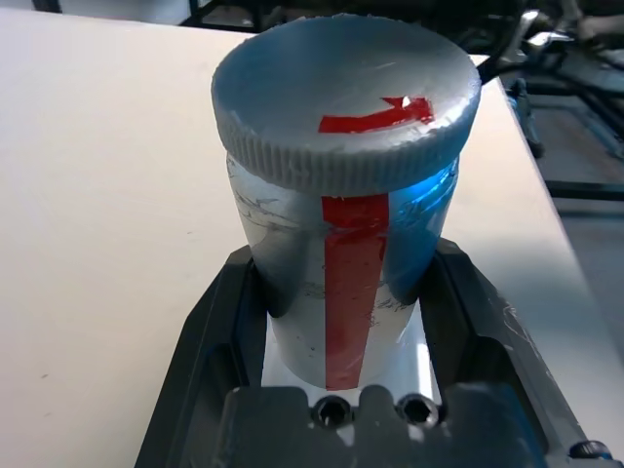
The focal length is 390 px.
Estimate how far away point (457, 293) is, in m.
0.09
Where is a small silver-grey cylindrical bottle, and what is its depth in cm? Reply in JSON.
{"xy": [293, 303], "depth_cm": 9.7}
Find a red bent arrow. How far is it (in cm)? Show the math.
Position in the image: (375, 117)
Edges: (319, 123), (431, 106)
Apparent size = sqrt((431 - 319)^2 + (123 - 106)^2) = 113 px
Physical size ≈ 1.9 cm
Distance from the camera = focal length * physical size / apparent size = 390 * 1.9 / 113 = 6.6 cm
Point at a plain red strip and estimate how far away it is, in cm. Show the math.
Position in the image: (353, 293)
Edges: (325, 293), (376, 292)
Apparent size = sqrt((376 - 325)^2 + (293 - 292)^2) = 51 px
Physical size ≈ 1.2 cm
Distance from the camera = focal length * physical size / apparent size = 390 * 1.2 / 51 = 9.2 cm
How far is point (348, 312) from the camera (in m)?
0.10
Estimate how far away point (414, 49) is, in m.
0.08
